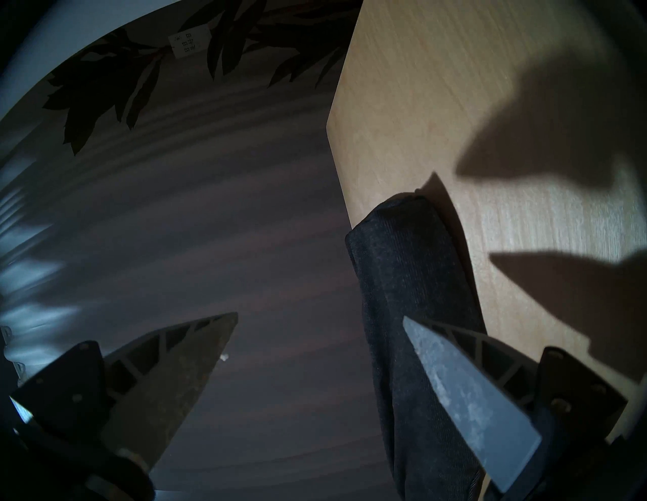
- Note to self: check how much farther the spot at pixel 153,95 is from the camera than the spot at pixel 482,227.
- 0.722 meters.
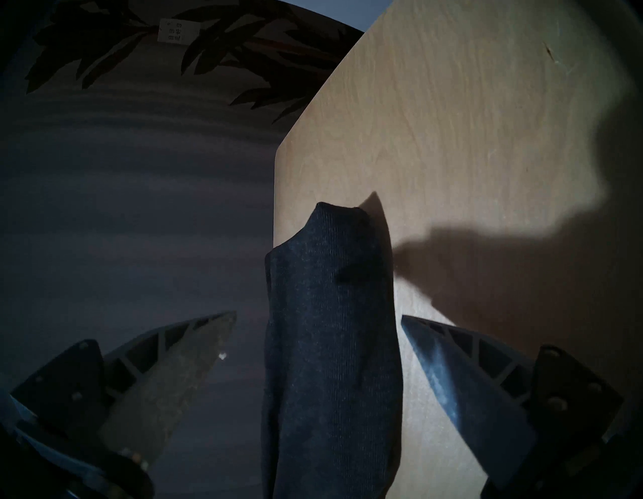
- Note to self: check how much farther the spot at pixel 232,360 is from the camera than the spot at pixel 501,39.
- 0.761 meters.
